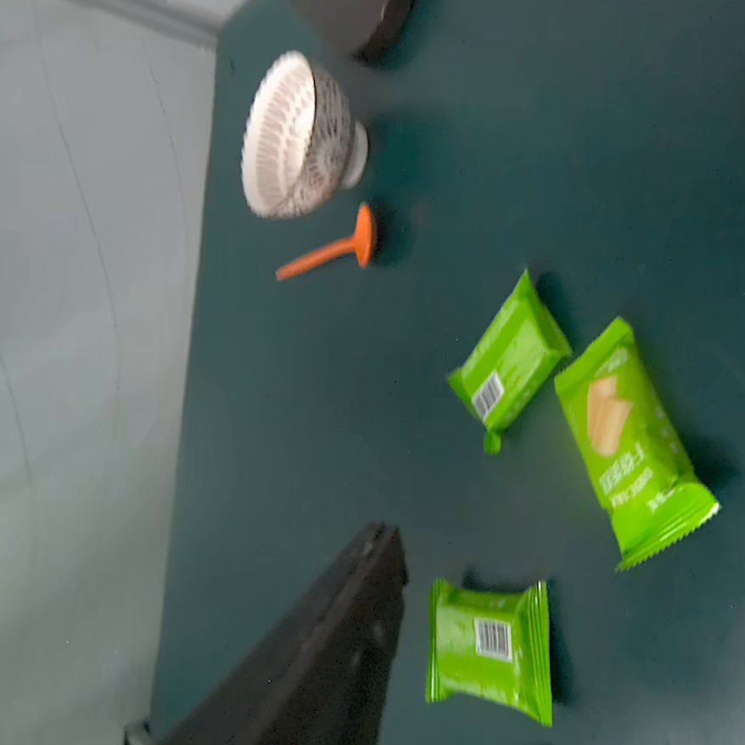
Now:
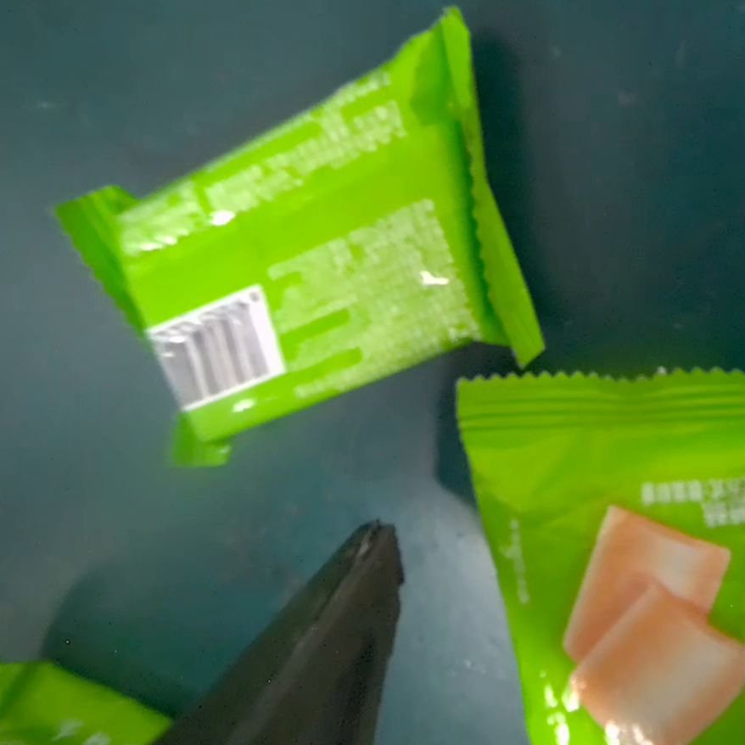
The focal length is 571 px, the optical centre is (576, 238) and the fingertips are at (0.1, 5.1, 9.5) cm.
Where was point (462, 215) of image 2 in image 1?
[532, 316]
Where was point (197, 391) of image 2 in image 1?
[486, 414]
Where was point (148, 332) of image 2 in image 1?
[471, 400]
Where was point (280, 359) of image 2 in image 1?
[504, 391]
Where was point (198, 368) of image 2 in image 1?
[486, 407]
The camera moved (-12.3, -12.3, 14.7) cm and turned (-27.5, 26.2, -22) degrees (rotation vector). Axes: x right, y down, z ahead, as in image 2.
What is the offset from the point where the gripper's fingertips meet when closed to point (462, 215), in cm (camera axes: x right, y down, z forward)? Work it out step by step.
Match in image 1: (532, 316)
Lens distortion: small
With the camera's turn undone = (532, 316) rotated by (27.5, -26.2, 22) degrees = (254, -65)
Shift in y = -65 − 215 = -280 px
Pixels from centre = -65 − 238 = -303 px
Depth = (focal length × move down − pixels from centre × move ahead) ÷ shift = (571 × (-12.3) − (-303) × 14.7) ÷ (-280) = (-7023.3 − (-4454.1)) ÷ (-280) = -2569.2 ÷ (-280) = 9.2 cm
Right of the camera = (x − centre x) × depth ÷ focal length = (462 − 576) × 9.2 ÷ 571 = -1.8 cm
Down from the camera = (y − centre y) × depth ÷ focal length = (215 − 238) × 9.2 ÷ 571 = -0.4 cm
Offset = (right, down, depth) − fingertips = (-1.8, -0.4, 9.2) − (0.1, 5.1, 9.5) = (-1.9, -5.5, -0.3) cm
Would the fingertips close on that exact spot? no
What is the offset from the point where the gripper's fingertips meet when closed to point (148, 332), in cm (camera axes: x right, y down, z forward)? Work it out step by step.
Match in image 1: (471, 400)
Lens distortion: small, but non-square pixels can throw off triangulation
Estimated depth ≈ 9.4 cm
Right of the camera ≈ -7.1 cm
Down from the camera ≈ 1.4 cm
Offset = (right, down, depth) − fingertips = (-7.1, 1.4, 9.4) − (0.1, 5.1, 9.5) = (-7.2, -3.7, -0.1) cm
Would the fingertips close on that exact spot? no
